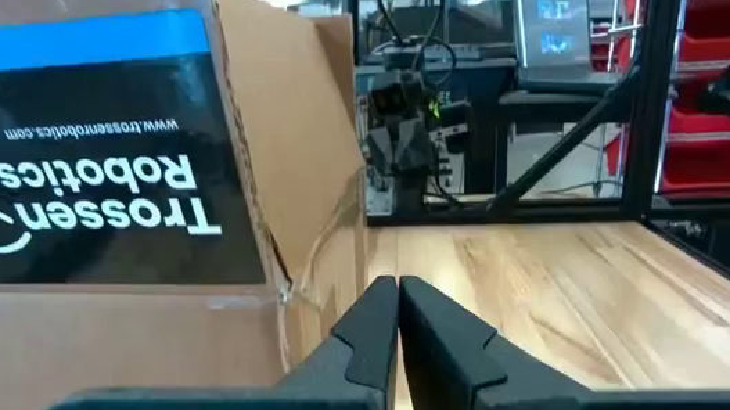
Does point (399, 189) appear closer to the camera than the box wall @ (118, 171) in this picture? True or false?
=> false
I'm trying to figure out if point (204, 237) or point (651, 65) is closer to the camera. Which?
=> point (204, 237)
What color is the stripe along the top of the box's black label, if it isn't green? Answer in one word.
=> Blue
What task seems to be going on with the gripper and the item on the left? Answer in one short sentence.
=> The gripper seems to be working beside an open cardboard box, though the exact task isn't clear.
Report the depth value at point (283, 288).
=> 0.181 metres
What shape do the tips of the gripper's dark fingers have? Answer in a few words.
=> Tapered, wedge-like points
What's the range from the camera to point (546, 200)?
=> 0.786 metres
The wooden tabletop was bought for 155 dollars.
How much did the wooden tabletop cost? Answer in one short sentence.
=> The wooden tabletop cost 155 dollars.
